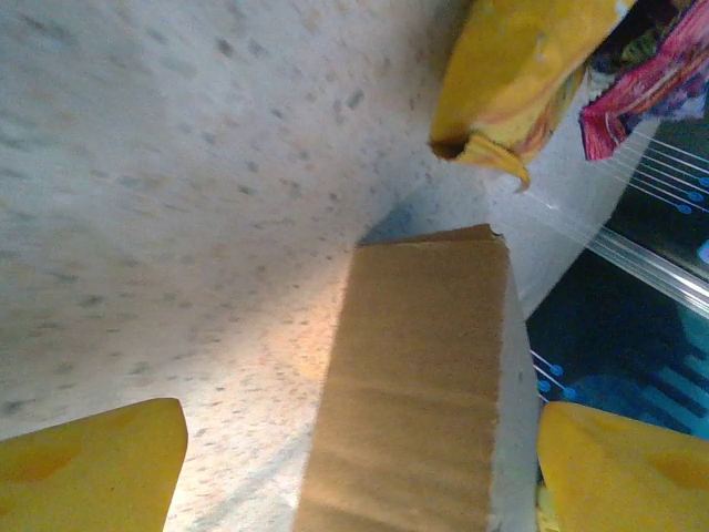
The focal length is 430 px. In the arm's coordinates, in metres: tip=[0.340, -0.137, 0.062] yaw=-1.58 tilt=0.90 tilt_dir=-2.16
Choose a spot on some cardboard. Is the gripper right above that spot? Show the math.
Cardboard: at (424, 438)
Where the gripper would land: (219, 286)
Gap right in the image ≈ 0.016 m
Gap up in the image ≈ -0.029 m
Image right, in the arm's axes = (cos(yaw), sin(yaw)) = (cos(-1.58), sin(-1.58)) = (-0.009, -1.000)
Image up, in the arm's axes = (-sin(yaw), cos(yaw)) = (1.000, -0.009)
Move = gap right · image right + gap up · image up = 0.016 · (-0.009, -1.000) + (-0.029) · (1.000, -0.009) = (-0.029, -0.016) m
Goal = tip + move = (0.340, -0.137) + (-0.029, -0.016) = (0.311, -0.153) m
Length of the move = √((-0.029)² + (-0.016)²) = 0.033 m
Lined up (within 0.02 m)? 0.033 ≥ 0.02, so no
